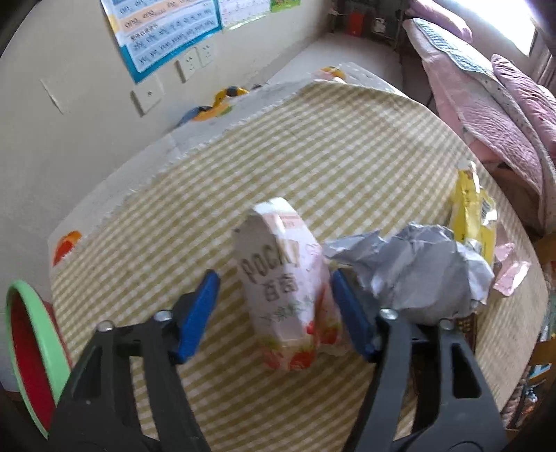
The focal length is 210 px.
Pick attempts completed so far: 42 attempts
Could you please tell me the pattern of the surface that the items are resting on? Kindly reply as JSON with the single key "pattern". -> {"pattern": "striped"}
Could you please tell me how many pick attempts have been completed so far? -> 42 attempts
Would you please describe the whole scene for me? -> A wrist or hand-held camera looks down at a table, with the dark fingers of a gripper reaching in from the bottom edge. Several wrappers or packets lie in front of it, including a crumpled silvery one and a yellow one. Papers and wall plates can be seen on the pale wall behind, and there is patterned fabric at the upper right.
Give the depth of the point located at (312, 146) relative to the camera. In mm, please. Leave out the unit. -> 185
